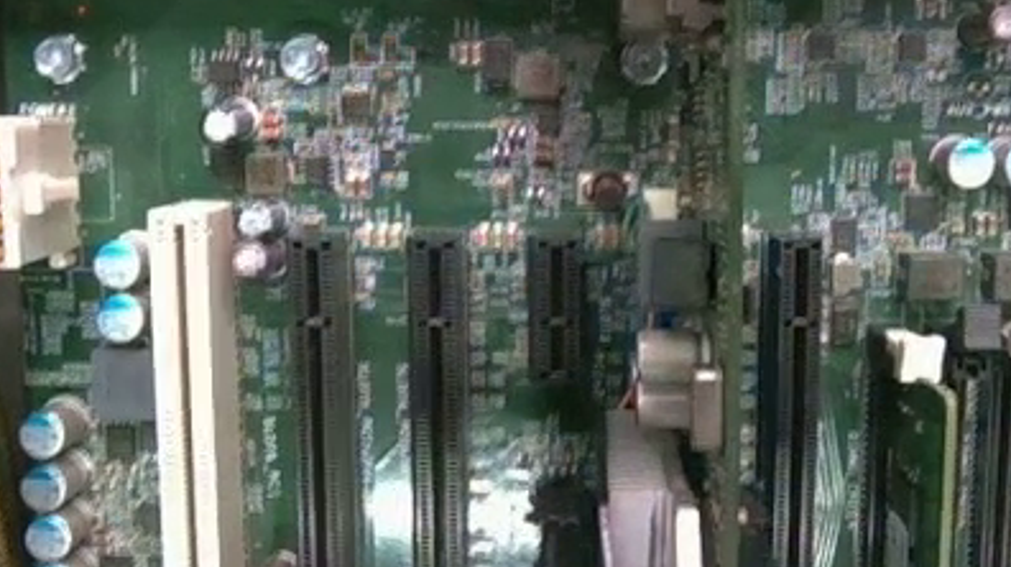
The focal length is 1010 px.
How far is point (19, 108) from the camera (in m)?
0.172
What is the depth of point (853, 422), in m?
0.181
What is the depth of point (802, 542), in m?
0.177
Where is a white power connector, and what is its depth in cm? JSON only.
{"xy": [34, 146], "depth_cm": 15.8}
